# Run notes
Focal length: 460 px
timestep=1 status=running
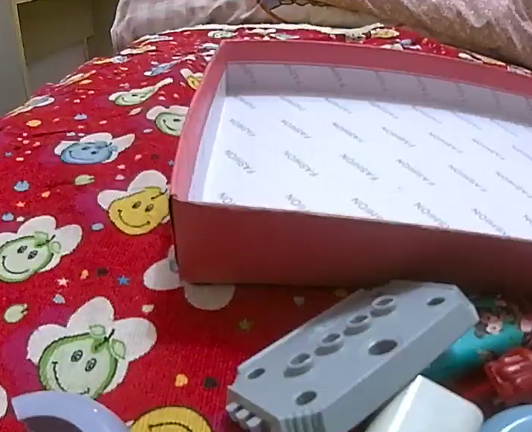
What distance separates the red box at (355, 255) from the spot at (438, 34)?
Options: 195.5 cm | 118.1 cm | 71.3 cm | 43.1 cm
71.3 cm
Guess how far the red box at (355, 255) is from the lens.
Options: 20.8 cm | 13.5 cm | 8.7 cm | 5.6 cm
13.5 cm
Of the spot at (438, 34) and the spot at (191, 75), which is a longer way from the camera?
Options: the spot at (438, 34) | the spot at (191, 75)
the spot at (438, 34)
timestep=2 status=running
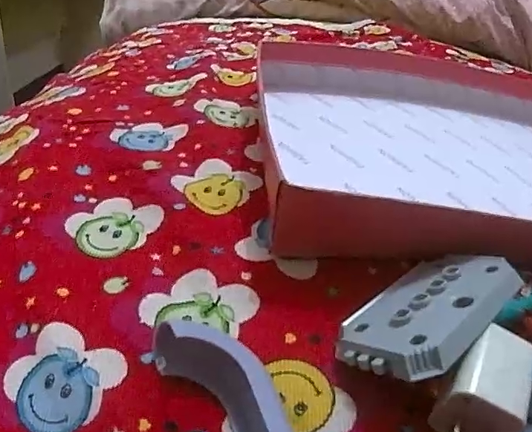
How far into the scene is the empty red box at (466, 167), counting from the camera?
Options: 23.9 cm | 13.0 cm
23.9 cm
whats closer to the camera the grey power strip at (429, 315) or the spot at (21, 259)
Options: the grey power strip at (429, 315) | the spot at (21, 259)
the grey power strip at (429, 315)
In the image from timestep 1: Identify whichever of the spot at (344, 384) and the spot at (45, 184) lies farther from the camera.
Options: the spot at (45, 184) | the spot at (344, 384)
the spot at (45, 184)
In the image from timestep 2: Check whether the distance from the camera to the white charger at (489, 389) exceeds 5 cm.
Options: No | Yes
Yes
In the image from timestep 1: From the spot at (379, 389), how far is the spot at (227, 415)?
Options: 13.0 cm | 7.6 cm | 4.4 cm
4.4 cm
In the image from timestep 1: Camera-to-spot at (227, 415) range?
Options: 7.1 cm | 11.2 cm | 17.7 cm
11.2 cm
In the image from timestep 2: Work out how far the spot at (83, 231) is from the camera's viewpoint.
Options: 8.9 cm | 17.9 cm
17.9 cm
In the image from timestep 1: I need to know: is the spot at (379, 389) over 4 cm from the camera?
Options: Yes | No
Yes
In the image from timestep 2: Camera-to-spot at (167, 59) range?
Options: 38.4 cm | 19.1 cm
38.4 cm
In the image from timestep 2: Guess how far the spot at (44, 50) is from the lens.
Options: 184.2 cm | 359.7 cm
184.2 cm
